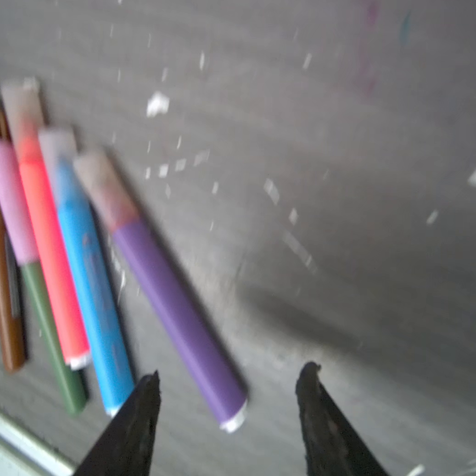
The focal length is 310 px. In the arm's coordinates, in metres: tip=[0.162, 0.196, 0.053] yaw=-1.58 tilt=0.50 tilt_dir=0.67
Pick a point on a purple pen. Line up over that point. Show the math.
Purple pen: at (202, 355)
Where the gripper would land: (262, 323)
Offset right in the image ≈ -0.024 m
Offset up in the image ≈ -0.011 m
Image right, in the arm's axes = (cos(yaw), sin(yaw)) = (cos(-1.58), sin(-1.58)) = (-0.009, -1.000)
Image up, in the arm's axes = (-sin(yaw), cos(yaw)) = (1.000, -0.009)
Move = offset right * image right + offset up * image up = -0.024 * (-0.009, -1.000) + (-0.011) * (1.000, -0.009) = (-0.011, 0.024) m
New position = tip + move = (0.162, 0.196) + (-0.011, 0.024) = (0.151, 0.220) m
Distance to move = sqrt((-0.011)^2 + 0.024^2) = 0.026 m
Lined up to begin with (within 0.02 m)? 0.026 >= 0.02, so no
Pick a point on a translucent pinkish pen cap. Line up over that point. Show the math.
Translucent pinkish pen cap: at (95, 170)
Where the gripper would land: (262, 323)
Offset right in the image ≈ -0.080 m
Offset up in the image ≈ 0.066 m
Image right, in the arm's axes = (cos(yaw), sin(yaw)) = (cos(-1.58), sin(-1.58)) = (-0.009, -1.000)
Image up, in the arm's axes = (-sin(yaw), cos(yaw)) = (1.000, -0.009)
Move = offset right * image right + offset up * image up = -0.080 * (-0.009, -1.000) + 0.066 * (1.000, -0.009) = (0.067, 0.079) m
New position = tip + move = (0.162, 0.196) + (0.067, 0.079) = (0.229, 0.275) m
Distance to move = sqrt(0.067^2 + 0.079^2) = 0.104 m
Lined up to begin with (within 0.02 m)? 0.104 >= 0.02, so no
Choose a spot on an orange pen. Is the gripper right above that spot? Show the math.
Orange pen: at (21, 101)
Where the gripper would land: (262, 323)
Offset right in the image ≈ -0.117 m
Offset up in the image ≈ 0.098 m
Image right, in the arm's axes = (cos(yaw), sin(yaw)) = (cos(-1.58), sin(-1.58)) = (-0.009, -1.000)
Image up, in the arm's axes = (-sin(yaw), cos(yaw)) = (1.000, -0.009)
Move = offset right * image right + offset up * image up = -0.117 * (-0.009, -1.000) + 0.098 * (1.000, -0.009) = (0.099, 0.116) m
New position = tip + move = (0.162, 0.196) + (0.099, 0.116) = (0.261, 0.312) m
Distance to move = sqrt(0.099^2 + 0.116^2) = 0.153 m
Lined up (within 0.02 m)? 0.153 >= 0.02, so no
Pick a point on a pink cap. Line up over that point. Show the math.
Pink cap: at (0, 150)
Where the gripper would land: (262, 323)
Offset right in the image ≈ -0.127 m
Offset up in the image ≈ 0.075 m
Image right, in the arm's axes = (cos(yaw), sin(yaw)) = (cos(-1.58), sin(-1.58)) = (-0.009, -1.000)
Image up, in the arm's axes = (-sin(yaw), cos(yaw)) = (1.000, -0.009)
Move = offset right * image right + offset up * image up = -0.127 * (-0.009, -1.000) + 0.075 * (1.000, -0.009) = (0.076, 0.126) m
New position = tip + move = (0.162, 0.196) + (0.076, 0.126) = (0.238, 0.322) m
Distance to move = sqrt(0.076^2 + 0.126^2) = 0.147 m
Lined up to begin with (within 0.02 m)? 0.147 >= 0.02, so no
